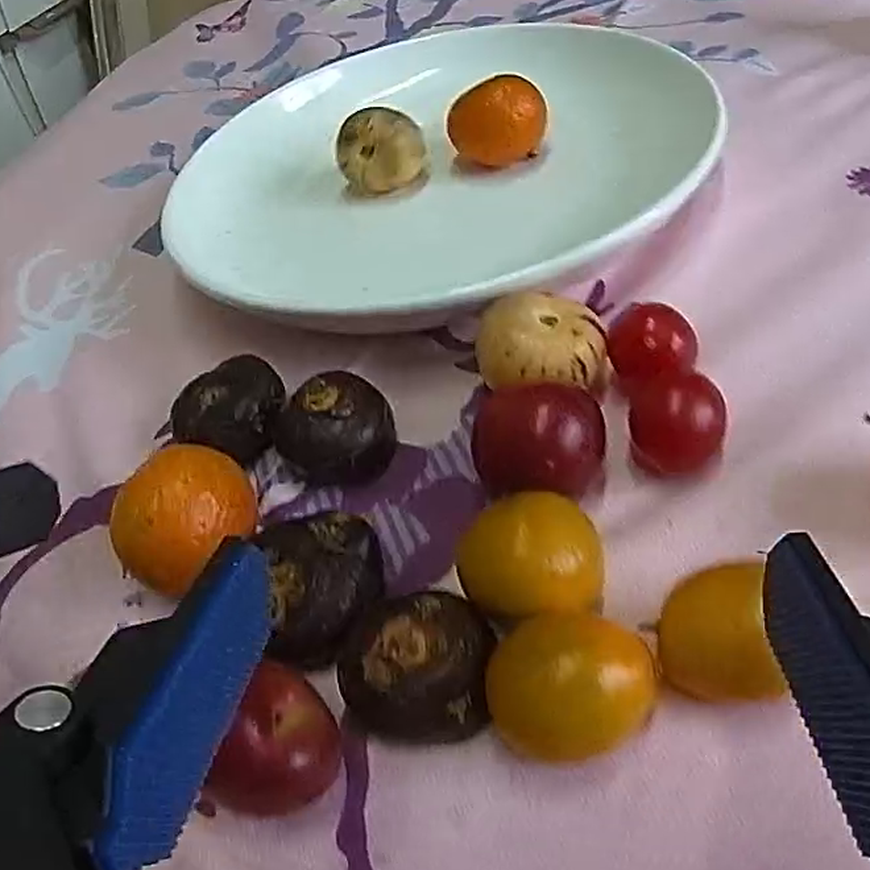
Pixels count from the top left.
left or right: which way does the red tomato at (680, 415) go to reach the mangosteen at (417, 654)?
[A] right
[B] left
-> [B]
Direction check: does moving the mangosteen to the white plate at (262, 219) mean going left or right in the image?
[A] right
[B] left
-> [B]
To reach the red tomato at (680, 415), does the orange at (189, 498) need to go left or right, judging by the image?
[A] right
[B] left
-> [A]
Is the red tomato at (680, 415) too wide to fit between gripper fingers that open to 0.6in?
[A] Yes
[B] No
-> [A]
In the image, to move the red tomato at (680, 415) to the mangosteen, is the direction down or up?
[A] up
[B] down
-> [B]
